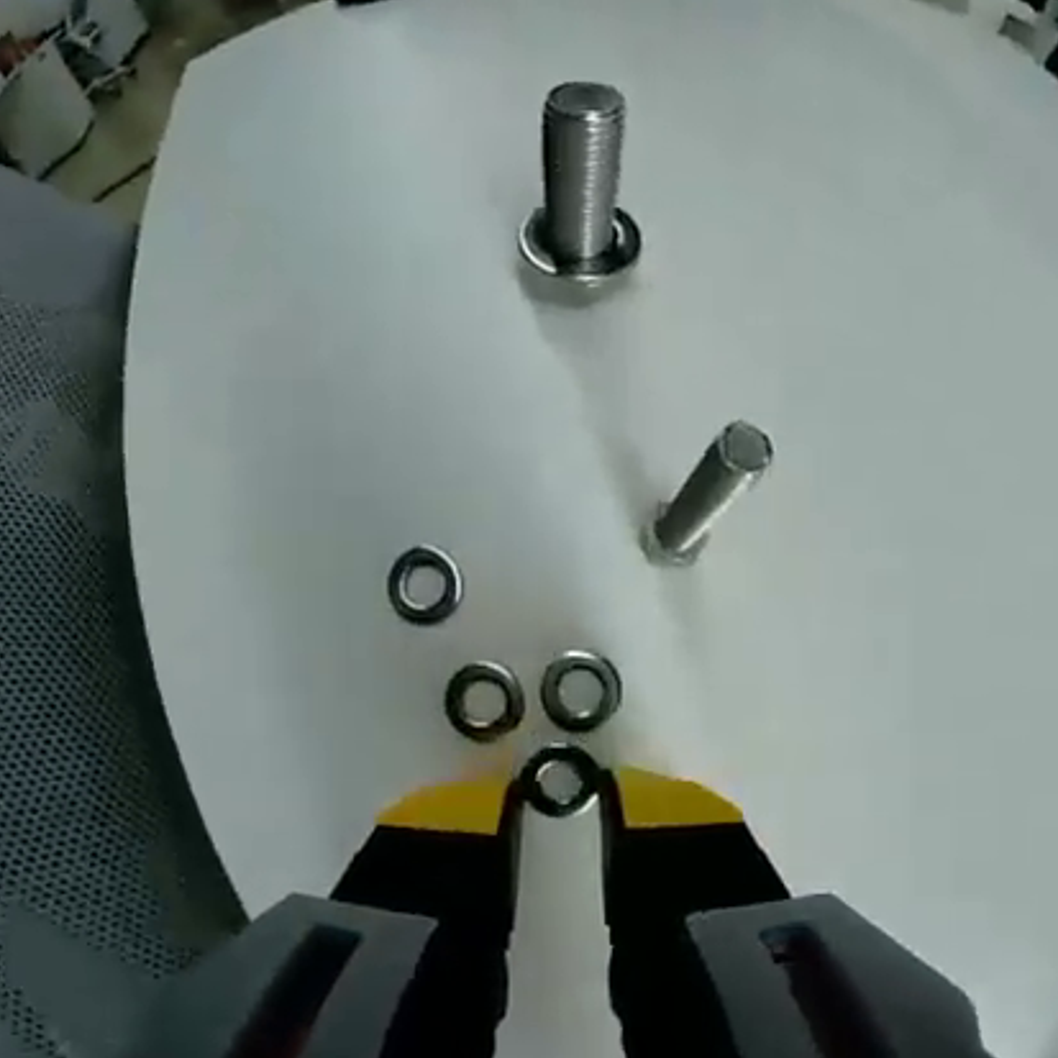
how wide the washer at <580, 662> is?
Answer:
2 centimeters
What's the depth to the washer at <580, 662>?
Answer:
13 centimeters
